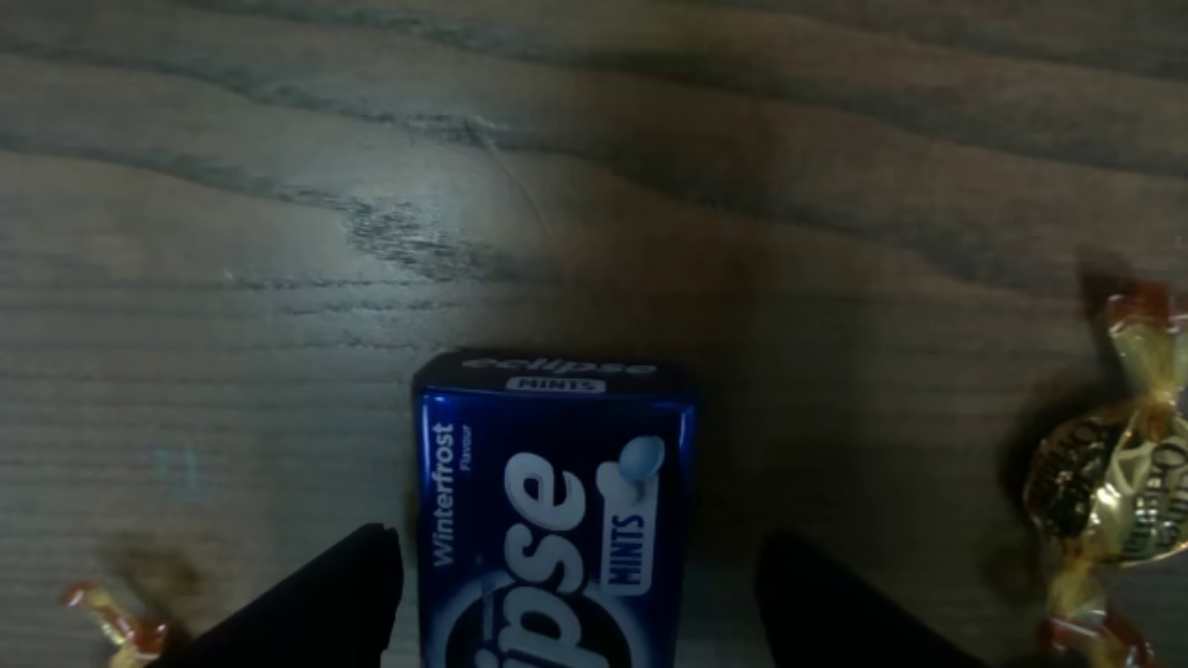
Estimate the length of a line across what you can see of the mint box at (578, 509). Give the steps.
True size ~ 3.7 cm
Endpoints: (420, 509), (689, 509)
Apparent size = 689 - 420 = 269 px
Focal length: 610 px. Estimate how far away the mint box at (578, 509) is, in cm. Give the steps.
Depth = focal length * true size / apparent size = 610 * 3.7 / 269 = 8.4 cm
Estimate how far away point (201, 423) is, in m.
0.104
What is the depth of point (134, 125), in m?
0.096
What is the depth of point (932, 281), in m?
0.099
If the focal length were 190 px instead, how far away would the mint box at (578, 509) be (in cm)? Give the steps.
Depth = focal length * true size / apparent size = 190 * 3.7 / 269 = 2.6 cm
